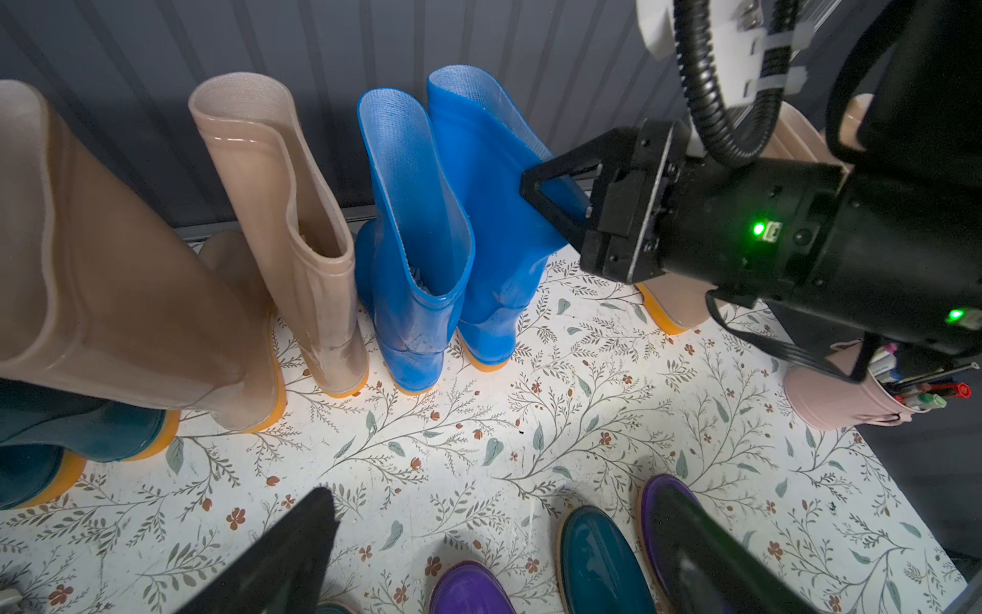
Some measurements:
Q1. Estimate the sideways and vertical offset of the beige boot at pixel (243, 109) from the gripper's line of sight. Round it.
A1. 16 centimeters to the left, 9 centimeters up

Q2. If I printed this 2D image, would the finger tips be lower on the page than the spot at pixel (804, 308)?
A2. yes

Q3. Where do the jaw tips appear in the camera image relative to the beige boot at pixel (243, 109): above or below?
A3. below

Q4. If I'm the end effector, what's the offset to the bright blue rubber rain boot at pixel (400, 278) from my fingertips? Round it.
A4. 5 centimeters to the left, 1 centimeter up, 12 centimeters forward

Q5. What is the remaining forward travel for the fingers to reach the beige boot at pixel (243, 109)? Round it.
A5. ~18 centimeters

